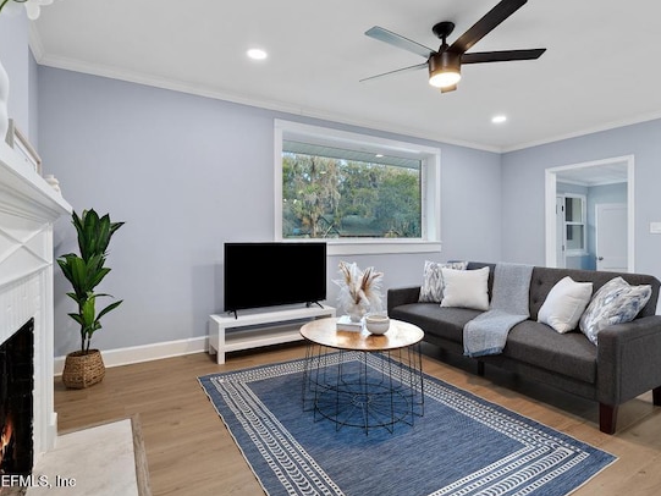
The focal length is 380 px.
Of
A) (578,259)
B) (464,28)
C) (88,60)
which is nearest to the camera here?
(464,28)

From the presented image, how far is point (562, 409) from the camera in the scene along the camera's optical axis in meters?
2.50

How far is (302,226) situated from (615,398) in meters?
3.20

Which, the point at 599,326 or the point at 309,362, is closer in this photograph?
the point at 599,326

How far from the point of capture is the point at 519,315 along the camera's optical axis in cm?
314

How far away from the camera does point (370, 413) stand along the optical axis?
2418 mm

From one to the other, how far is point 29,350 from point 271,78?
2779mm

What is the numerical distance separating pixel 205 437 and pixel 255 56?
2763 millimetres

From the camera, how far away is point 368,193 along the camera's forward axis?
4.98 m

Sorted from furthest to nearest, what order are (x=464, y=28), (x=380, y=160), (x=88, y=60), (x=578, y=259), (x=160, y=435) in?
(x=578, y=259)
(x=380, y=160)
(x=88, y=60)
(x=464, y=28)
(x=160, y=435)

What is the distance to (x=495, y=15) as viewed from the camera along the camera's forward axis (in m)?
1.95

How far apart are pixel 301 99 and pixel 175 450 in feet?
10.9

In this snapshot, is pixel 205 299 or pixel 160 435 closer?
pixel 160 435

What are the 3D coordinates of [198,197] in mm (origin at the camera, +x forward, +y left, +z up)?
(3629, 1272, 492)

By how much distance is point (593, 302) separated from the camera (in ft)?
8.65

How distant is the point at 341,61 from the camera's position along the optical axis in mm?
3120

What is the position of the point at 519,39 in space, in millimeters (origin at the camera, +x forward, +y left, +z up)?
(2776, -1404, 1545)

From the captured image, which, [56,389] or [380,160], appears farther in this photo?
[380,160]

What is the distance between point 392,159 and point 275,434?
13.1ft

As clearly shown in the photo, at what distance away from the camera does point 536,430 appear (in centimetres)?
221

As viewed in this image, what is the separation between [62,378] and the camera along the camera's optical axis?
2855 mm

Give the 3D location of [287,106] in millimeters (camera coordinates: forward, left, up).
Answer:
(4094, 465, 1543)

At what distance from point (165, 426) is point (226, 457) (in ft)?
1.81
